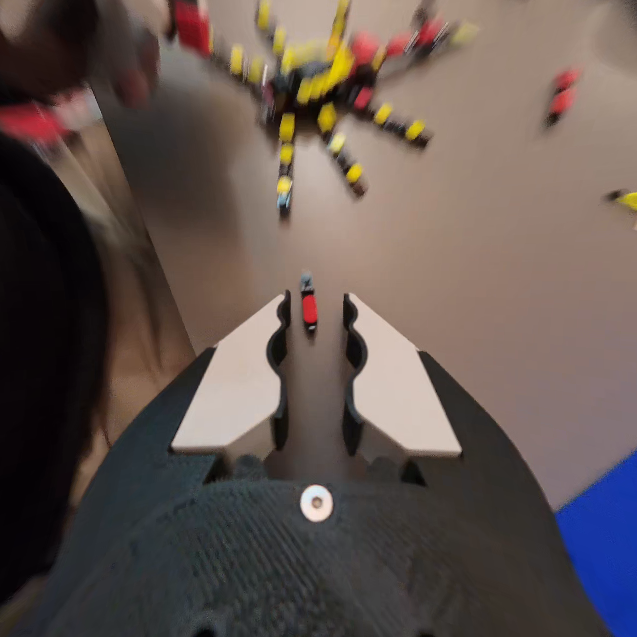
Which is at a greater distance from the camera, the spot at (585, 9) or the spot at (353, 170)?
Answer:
spot at (585, 9)
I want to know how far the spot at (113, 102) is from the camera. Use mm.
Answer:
181
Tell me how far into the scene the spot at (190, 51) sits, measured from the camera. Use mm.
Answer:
192
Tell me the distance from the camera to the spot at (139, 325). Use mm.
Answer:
221
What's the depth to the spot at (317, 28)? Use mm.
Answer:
194
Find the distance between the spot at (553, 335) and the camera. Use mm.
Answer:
164
